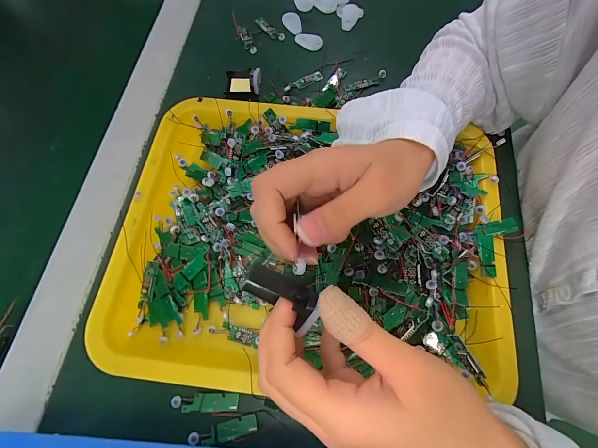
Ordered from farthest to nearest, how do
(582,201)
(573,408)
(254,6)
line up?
(254,6) → (573,408) → (582,201)

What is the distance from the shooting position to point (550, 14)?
0.193 meters

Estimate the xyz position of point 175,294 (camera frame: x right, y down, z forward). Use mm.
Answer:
(-107, 61, 274)

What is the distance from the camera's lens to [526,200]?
26.8 cm

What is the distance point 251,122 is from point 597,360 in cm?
35.6

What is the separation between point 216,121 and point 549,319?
0.370m

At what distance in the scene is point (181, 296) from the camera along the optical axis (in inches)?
10.82

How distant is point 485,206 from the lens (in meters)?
0.258

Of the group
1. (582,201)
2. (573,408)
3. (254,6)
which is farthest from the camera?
(254,6)

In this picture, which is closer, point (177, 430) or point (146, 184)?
point (177, 430)

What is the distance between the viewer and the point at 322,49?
37.3 cm

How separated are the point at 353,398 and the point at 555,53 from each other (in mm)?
265

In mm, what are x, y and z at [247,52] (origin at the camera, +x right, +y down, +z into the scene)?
(-66, -222, 390)

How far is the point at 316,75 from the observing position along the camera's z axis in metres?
0.365

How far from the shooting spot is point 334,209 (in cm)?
15.5

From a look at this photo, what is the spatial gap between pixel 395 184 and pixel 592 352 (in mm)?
212

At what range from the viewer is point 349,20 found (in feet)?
1.283

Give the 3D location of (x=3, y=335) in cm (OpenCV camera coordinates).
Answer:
(-26.0, 9.8, 28.7)

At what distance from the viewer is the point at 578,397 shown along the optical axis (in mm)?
228

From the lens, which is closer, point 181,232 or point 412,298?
point 412,298

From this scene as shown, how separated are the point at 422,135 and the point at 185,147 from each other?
0.761 feet

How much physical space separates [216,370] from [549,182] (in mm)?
298

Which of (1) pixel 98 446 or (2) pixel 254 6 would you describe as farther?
(2) pixel 254 6
